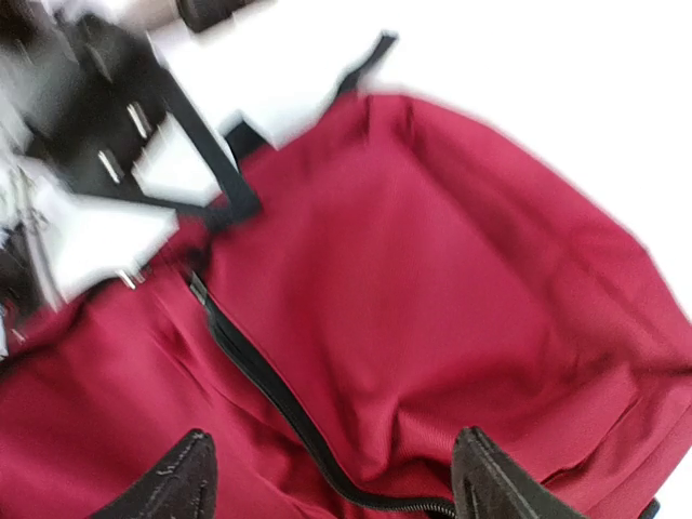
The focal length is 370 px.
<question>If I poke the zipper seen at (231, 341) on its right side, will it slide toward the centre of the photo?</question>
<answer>No</answer>
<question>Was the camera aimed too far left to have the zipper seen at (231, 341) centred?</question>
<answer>No</answer>
